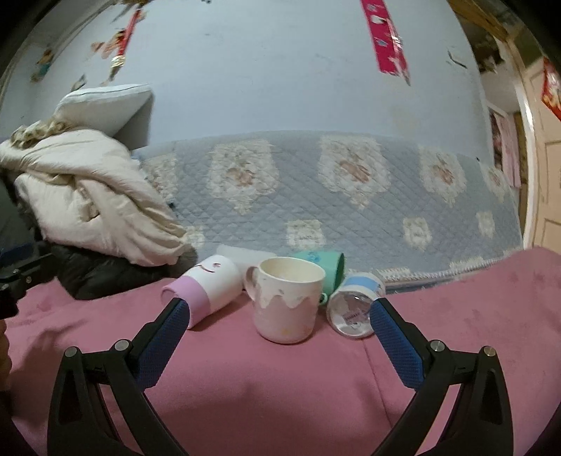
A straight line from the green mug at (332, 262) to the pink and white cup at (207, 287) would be 19.9 centimeters long.
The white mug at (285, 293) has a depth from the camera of 22.4 centimeters.
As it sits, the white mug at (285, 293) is 9.4 centimeters tall.
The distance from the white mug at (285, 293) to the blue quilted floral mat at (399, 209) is 41.4 centimeters.
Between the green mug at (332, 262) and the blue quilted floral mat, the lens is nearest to the green mug.
